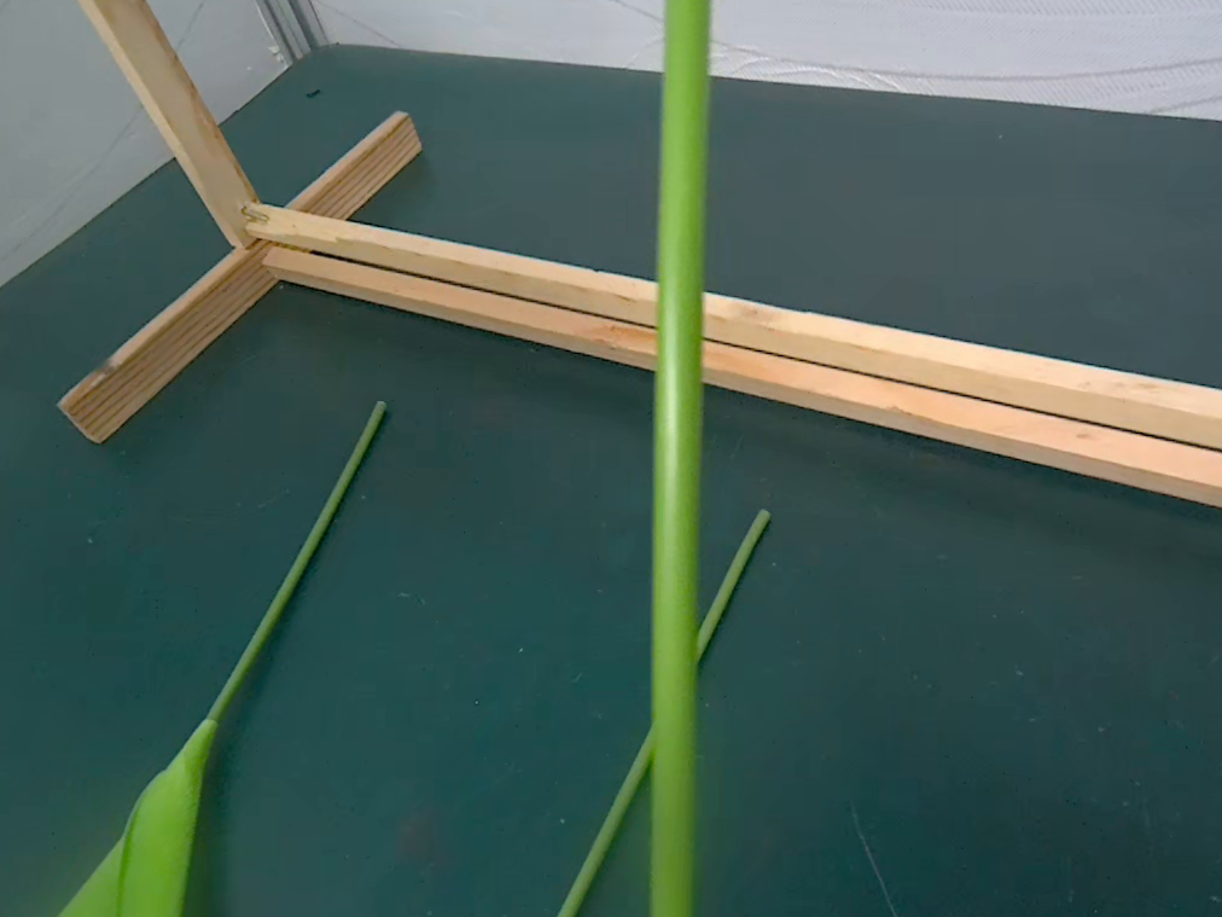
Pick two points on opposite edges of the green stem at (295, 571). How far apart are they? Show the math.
Actual span ≈ 16.0 cm
Edges: (213, 723), (386, 405)
Apparent span = √((386 - 213)² + (723 - 405)²) = 362 px
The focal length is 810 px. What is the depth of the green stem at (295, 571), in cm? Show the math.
Distance from the camera = focal length × actual span / apparent span = 810 × 16.0 / 362 = 35.8 cm
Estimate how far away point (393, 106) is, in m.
0.624
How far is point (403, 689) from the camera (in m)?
0.302
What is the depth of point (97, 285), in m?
0.530
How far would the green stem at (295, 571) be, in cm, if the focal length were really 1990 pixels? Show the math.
Distance from the camera = focal length × actual span / apparent span = 1990 × 16.0 / 362 = 88.0 cm
